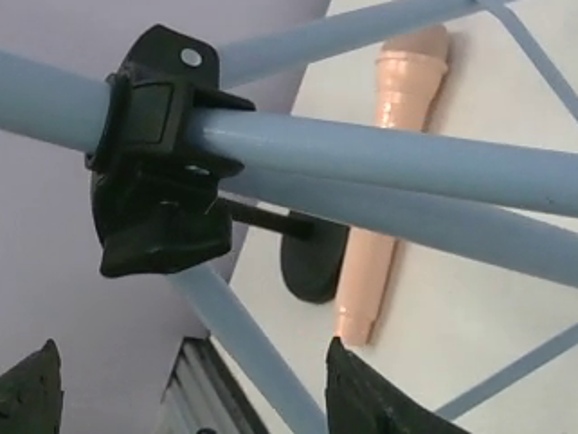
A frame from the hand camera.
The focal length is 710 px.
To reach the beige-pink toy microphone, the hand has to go right.
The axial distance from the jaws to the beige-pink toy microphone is 33.4 centimetres.
